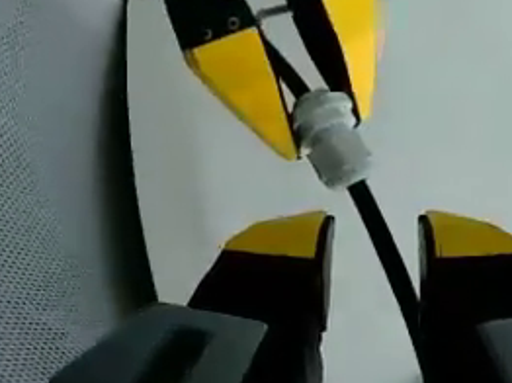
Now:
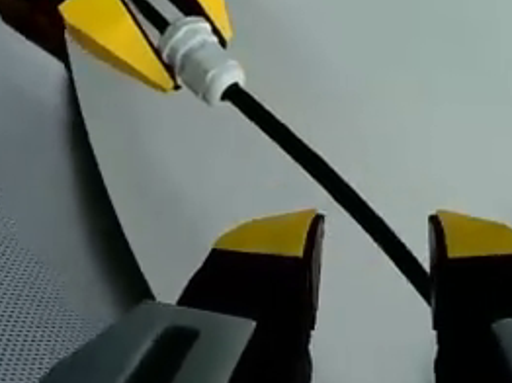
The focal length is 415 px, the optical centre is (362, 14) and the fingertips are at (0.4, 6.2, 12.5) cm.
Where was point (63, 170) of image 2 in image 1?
[90, 113]
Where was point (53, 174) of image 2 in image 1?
[80, 110]
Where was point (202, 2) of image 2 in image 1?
[352, 81]
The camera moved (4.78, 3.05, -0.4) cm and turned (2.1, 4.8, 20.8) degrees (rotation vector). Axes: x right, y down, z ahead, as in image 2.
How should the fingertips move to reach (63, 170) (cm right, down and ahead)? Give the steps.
In image 1: (90, 113)
Lens distortion: too large to triangulate
Depth ~ 23.8 cm
Right of the camera ~ -22.8 cm
Down from the camera ~ 12.0 cm
From the fingertips = (right, down, depth) - fingertips = (-22.8, 12.0, 23.8) - (0.4, 6.2, 12.5) = (-23.2, 5.8, 11.3) cm
If I closed now, would that point be between the fingertips? no
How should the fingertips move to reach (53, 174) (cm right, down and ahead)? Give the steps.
In image 1: (80, 110)
Lens distortion: too large to triangulate
Depth ~ 22.7 cm
Right of the camera ~ -22.9 cm
Down from the camera ~ 12.0 cm
From the fingertips = (right, down, depth) - fingertips = (-22.9, 12.0, 22.7) - (0.4, 6.2, 12.5) = (-23.3, 5.8, 10.2) cm
If I closed now, would that point be between the fingertips? no
